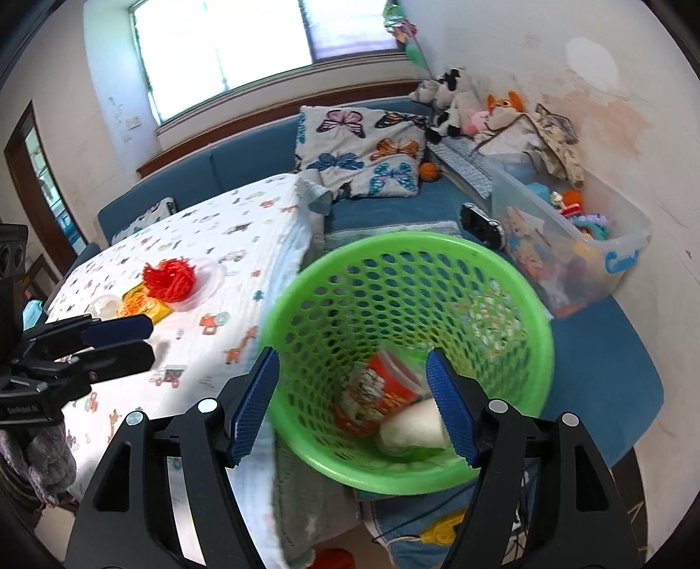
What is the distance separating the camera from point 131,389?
223 millimetres

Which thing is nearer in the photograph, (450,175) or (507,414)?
(507,414)

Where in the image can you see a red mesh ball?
(169, 278)

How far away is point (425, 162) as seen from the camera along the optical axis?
111.0 centimetres

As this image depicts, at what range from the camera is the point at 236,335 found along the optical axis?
25.9 cm

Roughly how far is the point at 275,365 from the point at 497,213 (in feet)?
2.436

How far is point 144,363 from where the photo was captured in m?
0.108

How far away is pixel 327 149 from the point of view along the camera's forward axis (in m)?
1.074

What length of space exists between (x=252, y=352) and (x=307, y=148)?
3.550 feet

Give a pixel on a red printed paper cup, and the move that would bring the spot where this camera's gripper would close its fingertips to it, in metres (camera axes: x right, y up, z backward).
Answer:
(379, 389), offset (0.029, -0.085, -0.158)

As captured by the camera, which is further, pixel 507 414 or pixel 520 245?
pixel 520 245

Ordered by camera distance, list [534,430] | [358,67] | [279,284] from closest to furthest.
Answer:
[534,430] < [279,284] < [358,67]

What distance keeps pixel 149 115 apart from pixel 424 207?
2.204m

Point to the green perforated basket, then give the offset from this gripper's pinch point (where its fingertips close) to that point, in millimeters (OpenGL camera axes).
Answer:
(407, 240), offset (64, 85, -181)

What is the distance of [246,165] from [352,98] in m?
0.718

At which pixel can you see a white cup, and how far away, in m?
[412,427], 0.291 m

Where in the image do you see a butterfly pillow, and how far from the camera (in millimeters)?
(363, 153), 1063 millimeters

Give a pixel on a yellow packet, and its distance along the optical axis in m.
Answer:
(145,307), 0.294 m

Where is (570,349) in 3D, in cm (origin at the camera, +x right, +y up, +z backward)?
(47.2, -14.6, -42.9)

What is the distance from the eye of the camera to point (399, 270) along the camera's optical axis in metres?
0.336

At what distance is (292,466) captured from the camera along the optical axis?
6.97 inches

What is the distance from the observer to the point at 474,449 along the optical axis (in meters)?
0.062

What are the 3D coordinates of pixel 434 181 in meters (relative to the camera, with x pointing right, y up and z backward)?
(0.359, 0.441, -1.089)
